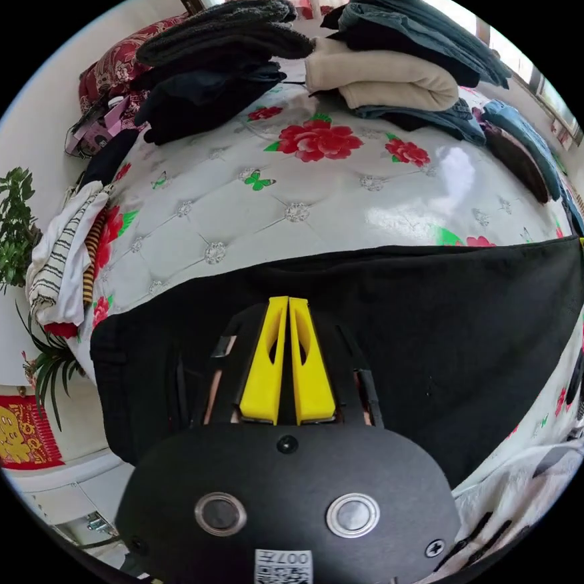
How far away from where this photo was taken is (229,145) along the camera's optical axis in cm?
26.0

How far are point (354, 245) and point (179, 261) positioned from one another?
0.694 ft

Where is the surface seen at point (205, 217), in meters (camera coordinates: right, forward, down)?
(-0.115, 0.225, -0.101)

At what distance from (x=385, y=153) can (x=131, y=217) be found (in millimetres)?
444

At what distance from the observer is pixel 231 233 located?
212 mm

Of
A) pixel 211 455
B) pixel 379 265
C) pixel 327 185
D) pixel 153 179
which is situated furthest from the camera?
pixel 153 179

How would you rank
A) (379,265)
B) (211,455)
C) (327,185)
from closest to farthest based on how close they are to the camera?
1. (211,455)
2. (379,265)
3. (327,185)

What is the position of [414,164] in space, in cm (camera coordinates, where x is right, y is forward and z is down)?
(17.8, 20.3, -18.8)

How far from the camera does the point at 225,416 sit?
5.6 cm

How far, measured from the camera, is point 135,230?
0.249m

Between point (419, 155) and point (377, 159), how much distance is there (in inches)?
3.26

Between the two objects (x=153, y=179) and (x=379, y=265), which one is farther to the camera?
(x=153, y=179)

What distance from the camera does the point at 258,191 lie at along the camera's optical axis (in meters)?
0.222

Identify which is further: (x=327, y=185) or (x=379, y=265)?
(x=327, y=185)

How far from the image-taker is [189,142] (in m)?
0.289

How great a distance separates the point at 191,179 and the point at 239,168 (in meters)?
0.088

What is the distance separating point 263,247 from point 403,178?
0.679ft

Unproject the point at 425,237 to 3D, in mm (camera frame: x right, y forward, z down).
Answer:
(151, 178, -64)

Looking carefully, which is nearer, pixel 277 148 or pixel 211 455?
pixel 211 455

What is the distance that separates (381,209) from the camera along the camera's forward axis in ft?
0.633

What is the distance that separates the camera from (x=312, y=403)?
0.062 m

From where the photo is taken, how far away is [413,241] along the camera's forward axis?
7.04 inches

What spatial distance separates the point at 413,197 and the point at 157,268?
35.1 cm
